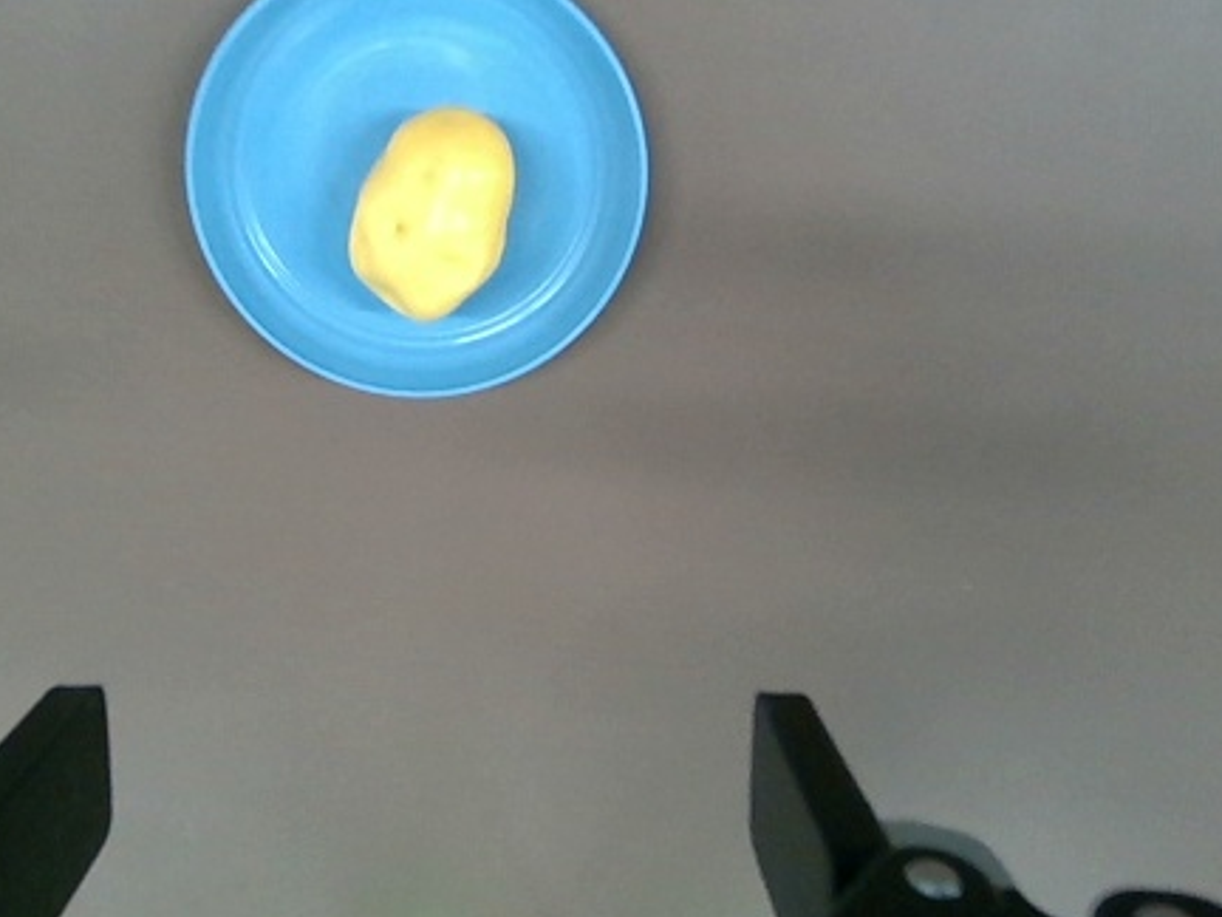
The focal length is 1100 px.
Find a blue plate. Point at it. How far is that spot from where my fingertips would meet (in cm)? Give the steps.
Where the fingertips would meet: at (441, 717), depth: about 16.4 cm
Blue plate: at (377, 32), depth: about 46.9 cm
Forward = object depth - fingertip depth = 46.9 - 16.4 = 30.5 cm
Right of the fingertips: about -4.7 cm
Down from the fingertips: about -18.2 cm
Distance = sqrt(forward^2 + right^2 + down^2) = sqrt(30.5^2 + (-4.7)^2 + (-18.2)^2) = 35.8 cm
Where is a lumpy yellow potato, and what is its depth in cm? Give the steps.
Pixel: (428, 236)
Opposite edges: (390, 307), (485, 118)
Apparent span = sqrt((485 - 390)^2 + (307 - 118)^2) = 212 px
Actual span: about 8.9 cm
Depth = focal length * actual span / apparent span = 1100 * 8.9 / 212 = 46.2 cm
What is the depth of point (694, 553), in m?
0.561
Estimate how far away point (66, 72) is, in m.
0.479
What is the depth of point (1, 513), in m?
0.542
